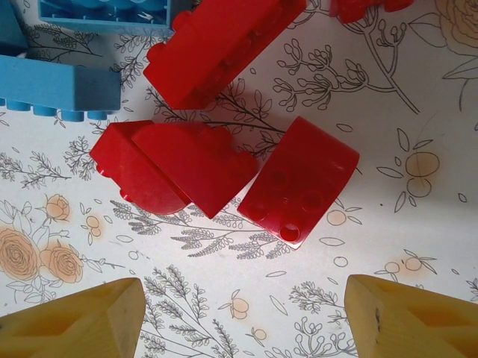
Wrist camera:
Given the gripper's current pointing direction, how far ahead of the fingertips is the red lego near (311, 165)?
0.038 m more.

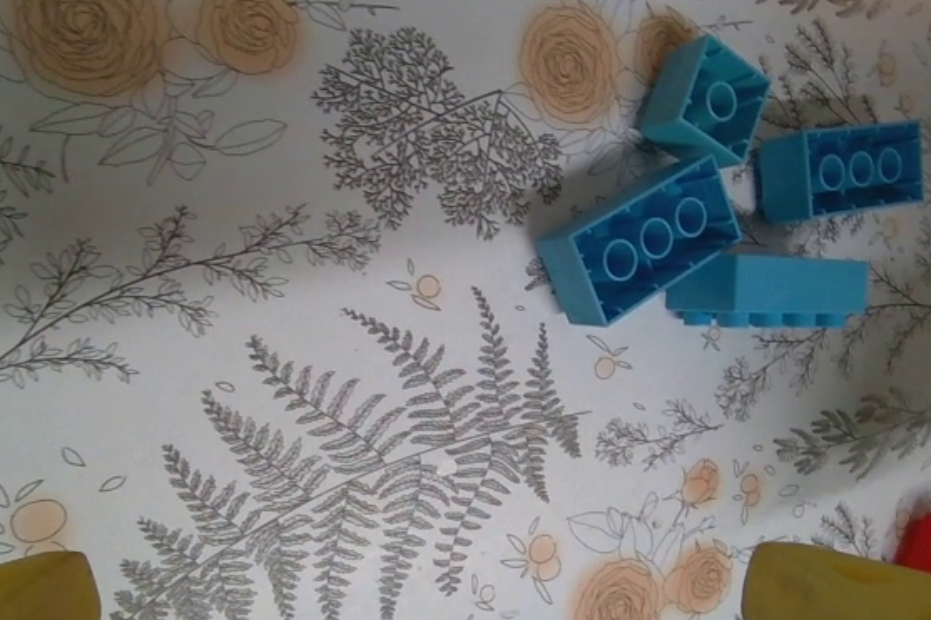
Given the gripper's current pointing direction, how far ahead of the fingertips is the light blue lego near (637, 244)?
0.129 m more.

